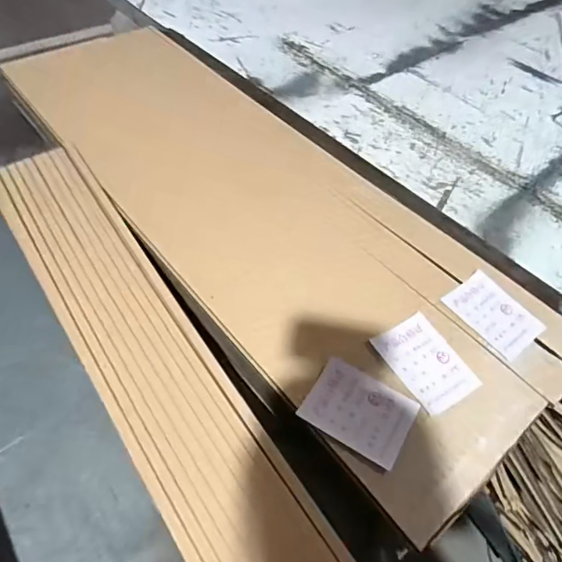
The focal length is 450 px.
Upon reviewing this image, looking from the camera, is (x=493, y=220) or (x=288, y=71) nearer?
(x=493, y=220)

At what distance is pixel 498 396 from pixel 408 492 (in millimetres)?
146

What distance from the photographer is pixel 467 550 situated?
1.238 m

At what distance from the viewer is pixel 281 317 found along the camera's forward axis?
1.771ft

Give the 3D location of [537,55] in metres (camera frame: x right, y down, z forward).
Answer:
(0.656, -0.575, 1.093)

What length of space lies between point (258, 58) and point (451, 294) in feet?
2.700

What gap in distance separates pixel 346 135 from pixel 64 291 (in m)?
0.605

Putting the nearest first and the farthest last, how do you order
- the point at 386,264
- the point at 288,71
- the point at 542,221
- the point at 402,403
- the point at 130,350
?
the point at 402,403 → the point at 130,350 → the point at 386,264 → the point at 542,221 → the point at 288,71

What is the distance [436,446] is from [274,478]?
16.0 centimetres

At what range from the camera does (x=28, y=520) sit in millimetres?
487

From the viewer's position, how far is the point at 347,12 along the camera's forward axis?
1288 mm

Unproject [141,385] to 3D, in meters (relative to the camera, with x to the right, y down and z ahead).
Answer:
(-0.145, 0.109, 0.483)

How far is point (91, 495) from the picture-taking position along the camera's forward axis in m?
0.496

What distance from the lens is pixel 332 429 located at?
1.466 ft

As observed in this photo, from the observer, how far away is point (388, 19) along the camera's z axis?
127.0cm

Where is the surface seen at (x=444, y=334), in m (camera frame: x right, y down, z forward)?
(0.193, 0.063, 0.521)

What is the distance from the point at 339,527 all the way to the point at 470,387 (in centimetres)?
20.1

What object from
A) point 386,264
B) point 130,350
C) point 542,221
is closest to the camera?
point 130,350

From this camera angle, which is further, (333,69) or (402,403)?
(333,69)

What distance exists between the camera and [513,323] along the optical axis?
525 millimetres

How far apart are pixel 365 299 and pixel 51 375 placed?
0.399 m

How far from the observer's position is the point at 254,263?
0.595m
